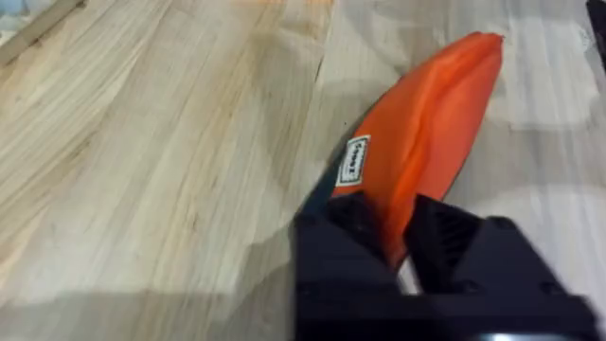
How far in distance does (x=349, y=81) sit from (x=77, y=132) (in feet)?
0.722

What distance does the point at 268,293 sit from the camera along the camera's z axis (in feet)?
0.731

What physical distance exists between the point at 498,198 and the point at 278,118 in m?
0.211

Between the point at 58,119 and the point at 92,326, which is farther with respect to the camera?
the point at 58,119

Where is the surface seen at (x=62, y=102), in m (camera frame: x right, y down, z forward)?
(-0.160, -0.048, 0.232)

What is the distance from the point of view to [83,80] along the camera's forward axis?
0.243 m

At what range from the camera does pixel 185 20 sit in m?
0.290

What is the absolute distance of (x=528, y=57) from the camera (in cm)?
42.2

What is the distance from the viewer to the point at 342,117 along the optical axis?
29.8 cm

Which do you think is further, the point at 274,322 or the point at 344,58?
the point at 344,58

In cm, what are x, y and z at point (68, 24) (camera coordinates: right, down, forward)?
(-17.2, -11.2, 25.7)

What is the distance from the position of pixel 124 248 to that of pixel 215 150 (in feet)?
0.288

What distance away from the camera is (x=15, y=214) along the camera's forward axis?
0.653 feet

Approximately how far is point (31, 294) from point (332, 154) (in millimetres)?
211

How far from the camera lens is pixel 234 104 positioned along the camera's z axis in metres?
0.271

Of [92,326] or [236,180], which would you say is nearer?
[92,326]

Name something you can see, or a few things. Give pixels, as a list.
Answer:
- orange fabric (431, 123)

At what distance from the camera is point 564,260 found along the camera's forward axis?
307 millimetres
